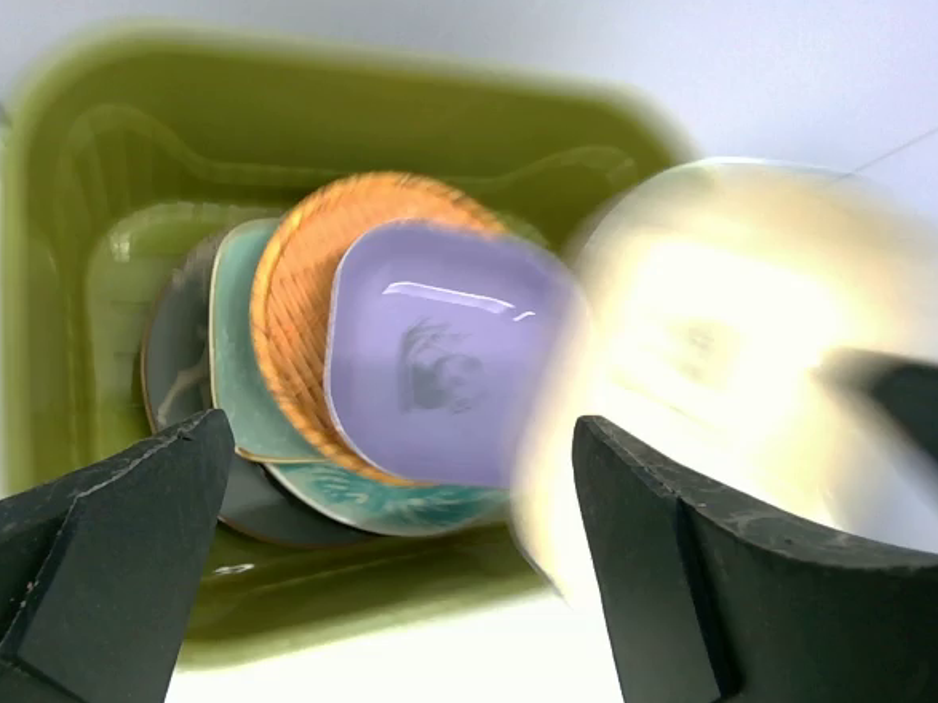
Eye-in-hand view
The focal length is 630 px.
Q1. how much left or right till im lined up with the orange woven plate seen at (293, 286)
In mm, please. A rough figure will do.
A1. left 61 mm

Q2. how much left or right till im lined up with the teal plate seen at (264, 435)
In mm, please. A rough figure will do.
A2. left 73 mm

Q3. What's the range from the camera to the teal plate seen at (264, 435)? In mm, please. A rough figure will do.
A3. 313 mm

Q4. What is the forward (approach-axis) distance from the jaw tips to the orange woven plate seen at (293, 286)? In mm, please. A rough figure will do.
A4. 150 mm

